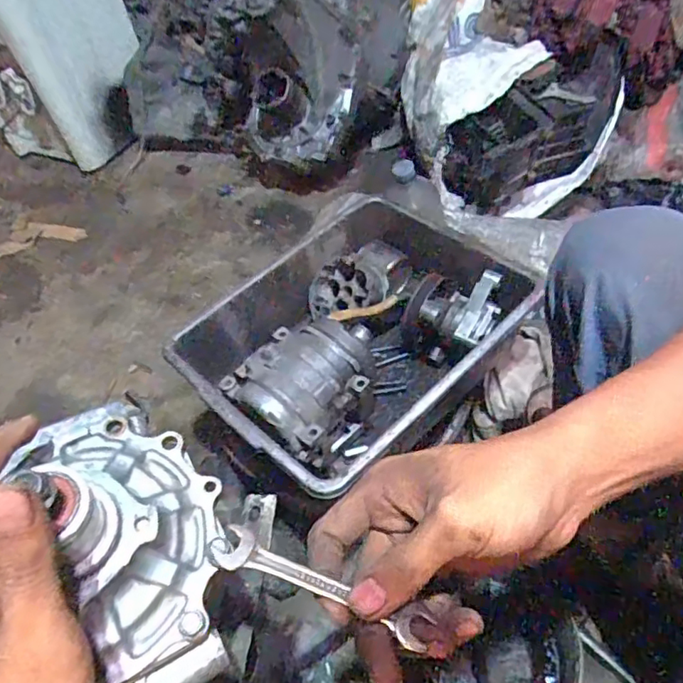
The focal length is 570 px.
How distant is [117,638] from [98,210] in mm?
1267

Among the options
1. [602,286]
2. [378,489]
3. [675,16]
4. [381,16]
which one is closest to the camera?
[378,489]

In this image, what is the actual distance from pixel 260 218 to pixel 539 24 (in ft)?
2.204

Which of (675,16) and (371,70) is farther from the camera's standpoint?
(371,70)

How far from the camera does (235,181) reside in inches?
51.97

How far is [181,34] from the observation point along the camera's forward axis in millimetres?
1293

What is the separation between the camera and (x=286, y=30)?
1037mm

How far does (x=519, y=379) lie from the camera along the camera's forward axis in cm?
79.4

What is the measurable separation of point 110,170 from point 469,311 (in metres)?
1.079

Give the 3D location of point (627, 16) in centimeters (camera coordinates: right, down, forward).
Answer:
(49.9, -56.7, 97.2)

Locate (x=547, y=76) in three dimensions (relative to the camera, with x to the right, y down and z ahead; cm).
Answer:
(37.6, -48.3, 102.1)

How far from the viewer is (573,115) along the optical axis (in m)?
1.043

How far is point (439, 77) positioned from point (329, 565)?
3.268 ft

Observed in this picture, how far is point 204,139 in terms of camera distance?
1347mm

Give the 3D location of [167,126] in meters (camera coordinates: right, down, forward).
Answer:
(-0.420, -0.520, 1.373)

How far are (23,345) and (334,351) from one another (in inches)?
29.61

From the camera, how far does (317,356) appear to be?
2.120ft

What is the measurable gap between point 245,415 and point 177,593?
37.9cm

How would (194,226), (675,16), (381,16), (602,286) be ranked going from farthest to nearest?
(194,226) → (381,16) → (675,16) → (602,286)

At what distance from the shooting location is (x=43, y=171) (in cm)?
146.7

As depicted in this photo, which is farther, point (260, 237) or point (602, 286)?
point (260, 237)

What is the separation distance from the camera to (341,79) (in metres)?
1.140

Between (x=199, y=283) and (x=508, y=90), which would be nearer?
(x=508, y=90)
